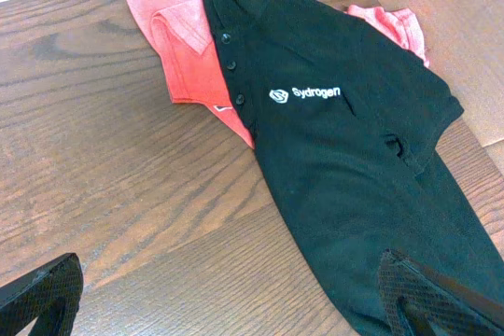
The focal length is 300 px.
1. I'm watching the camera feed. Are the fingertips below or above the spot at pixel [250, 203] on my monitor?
Below.
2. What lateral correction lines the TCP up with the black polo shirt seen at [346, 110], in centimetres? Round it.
Right 14 centimetres.
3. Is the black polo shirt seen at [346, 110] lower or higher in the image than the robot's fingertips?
Higher.
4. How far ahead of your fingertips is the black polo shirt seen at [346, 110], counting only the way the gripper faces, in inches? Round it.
About 11 inches.
